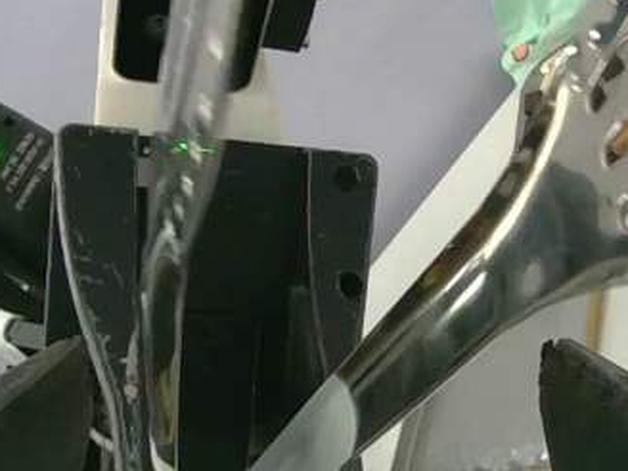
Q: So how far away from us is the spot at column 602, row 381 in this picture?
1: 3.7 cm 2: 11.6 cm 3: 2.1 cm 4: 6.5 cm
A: 2
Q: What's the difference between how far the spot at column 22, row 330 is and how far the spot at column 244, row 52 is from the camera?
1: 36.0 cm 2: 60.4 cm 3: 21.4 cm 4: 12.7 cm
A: 4
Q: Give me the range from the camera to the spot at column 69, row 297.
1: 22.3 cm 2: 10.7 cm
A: 1
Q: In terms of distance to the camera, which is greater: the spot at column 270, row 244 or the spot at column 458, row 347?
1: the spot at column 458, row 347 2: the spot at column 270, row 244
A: 2
